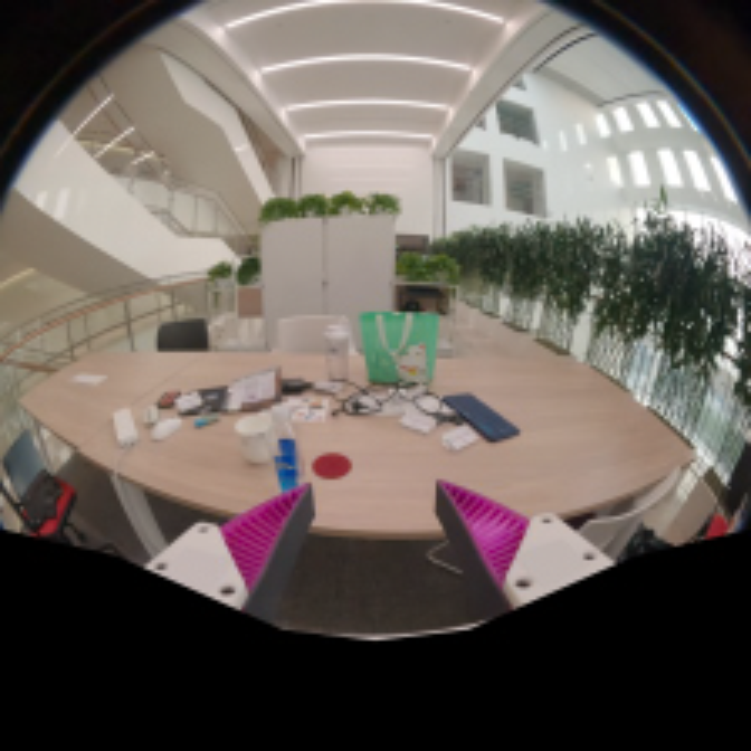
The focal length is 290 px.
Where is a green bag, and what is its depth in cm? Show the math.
Location: (397, 347)
Endpoints: (363, 347), (434, 347)
Span in the image = 434 - 363 = 71 px
Real span ~ 25.3 cm
Depth = focal length * real span / span in the image = 290 * 25.3 / 71 = 103.3 cm
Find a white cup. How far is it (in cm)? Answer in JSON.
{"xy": [253, 440], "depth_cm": 59.3}
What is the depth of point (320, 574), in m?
1.27
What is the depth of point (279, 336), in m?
1.46
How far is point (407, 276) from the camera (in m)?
3.20
